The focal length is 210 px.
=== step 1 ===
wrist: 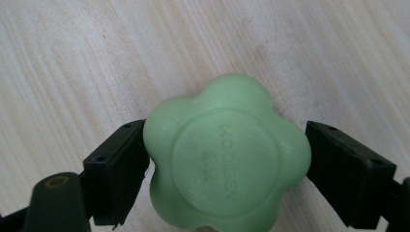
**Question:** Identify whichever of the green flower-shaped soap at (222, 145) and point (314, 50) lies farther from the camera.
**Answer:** point (314, 50)

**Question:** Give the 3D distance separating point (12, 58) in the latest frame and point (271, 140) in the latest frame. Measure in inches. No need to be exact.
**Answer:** About 5 inches apart.

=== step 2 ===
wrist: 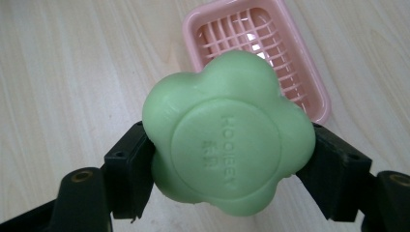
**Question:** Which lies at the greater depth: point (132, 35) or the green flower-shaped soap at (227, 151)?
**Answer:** Looks like point (132, 35).

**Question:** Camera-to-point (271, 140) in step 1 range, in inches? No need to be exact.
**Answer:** Its depth is about 3 inches.

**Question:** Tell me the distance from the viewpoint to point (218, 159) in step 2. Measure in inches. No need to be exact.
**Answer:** Approximately 3 inches.

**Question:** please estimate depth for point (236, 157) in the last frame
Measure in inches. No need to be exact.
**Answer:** The camera is 3 inches from point (236, 157) in the last frame.

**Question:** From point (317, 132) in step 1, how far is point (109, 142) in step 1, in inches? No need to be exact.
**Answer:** Approximately 3 inches.

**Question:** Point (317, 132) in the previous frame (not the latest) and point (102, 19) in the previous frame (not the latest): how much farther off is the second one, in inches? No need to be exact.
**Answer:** By about 1 inch.

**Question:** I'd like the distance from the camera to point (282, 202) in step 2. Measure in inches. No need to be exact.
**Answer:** Roughly 7 inches from the viewpoint.

